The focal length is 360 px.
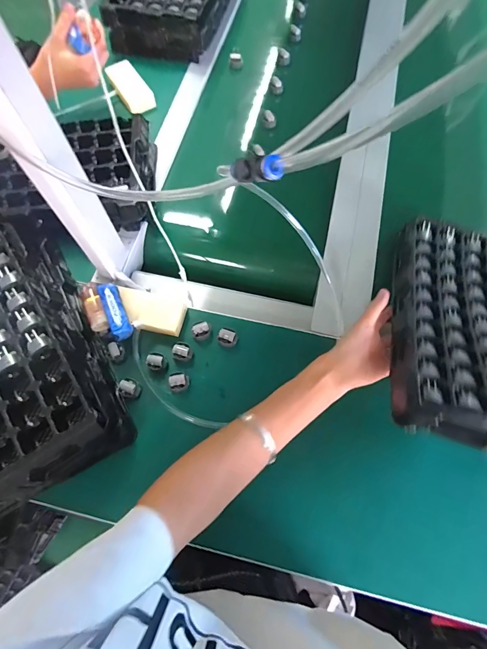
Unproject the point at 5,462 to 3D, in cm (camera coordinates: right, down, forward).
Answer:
(-24.7, 14.3, 37.0)

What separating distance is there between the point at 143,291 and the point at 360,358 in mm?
340

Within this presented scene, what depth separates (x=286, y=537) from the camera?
0.517 m

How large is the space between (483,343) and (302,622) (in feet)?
1.222

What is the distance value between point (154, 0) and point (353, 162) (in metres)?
0.516

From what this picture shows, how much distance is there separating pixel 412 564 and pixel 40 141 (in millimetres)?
648

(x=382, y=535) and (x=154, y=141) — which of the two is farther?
(x=154, y=141)

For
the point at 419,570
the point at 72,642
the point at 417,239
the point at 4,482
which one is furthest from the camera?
the point at 417,239

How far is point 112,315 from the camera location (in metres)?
0.477

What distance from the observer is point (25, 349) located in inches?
16.02

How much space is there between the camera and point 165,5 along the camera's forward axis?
2.306 ft

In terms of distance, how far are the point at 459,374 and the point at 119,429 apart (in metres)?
0.401

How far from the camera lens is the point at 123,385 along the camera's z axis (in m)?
0.473

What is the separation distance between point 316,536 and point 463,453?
23.1 centimetres

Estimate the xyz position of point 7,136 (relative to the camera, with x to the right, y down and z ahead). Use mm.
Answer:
(-204, -162, 308)

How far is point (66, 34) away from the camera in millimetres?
584

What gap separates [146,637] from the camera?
23.0 cm

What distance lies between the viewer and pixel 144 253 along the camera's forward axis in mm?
621

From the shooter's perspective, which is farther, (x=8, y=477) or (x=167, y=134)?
(x=167, y=134)

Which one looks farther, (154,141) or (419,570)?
(154,141)

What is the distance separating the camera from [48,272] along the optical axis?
524mm

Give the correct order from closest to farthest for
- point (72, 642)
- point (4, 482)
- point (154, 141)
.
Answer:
point (72, 642) → point (4, 482) → point (154, 141)

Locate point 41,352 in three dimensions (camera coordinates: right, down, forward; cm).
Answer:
(-22.8, 3.2, 40.3)
